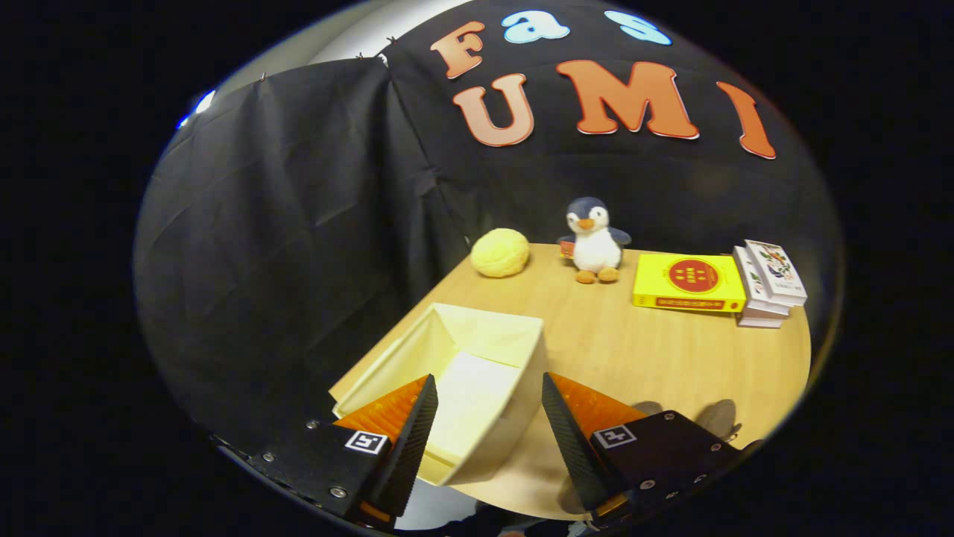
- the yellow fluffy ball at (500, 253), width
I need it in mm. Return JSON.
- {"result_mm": 169}
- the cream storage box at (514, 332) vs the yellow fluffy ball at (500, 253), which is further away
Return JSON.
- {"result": "yellow fluffy ball"}
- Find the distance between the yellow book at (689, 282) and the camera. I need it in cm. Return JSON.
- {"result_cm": 39.2}
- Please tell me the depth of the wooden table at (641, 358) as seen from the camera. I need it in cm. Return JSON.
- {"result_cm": 35.8}
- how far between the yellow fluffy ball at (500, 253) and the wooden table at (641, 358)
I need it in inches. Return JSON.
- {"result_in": 18.1}
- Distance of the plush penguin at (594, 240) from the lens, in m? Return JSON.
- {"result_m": 0.552}
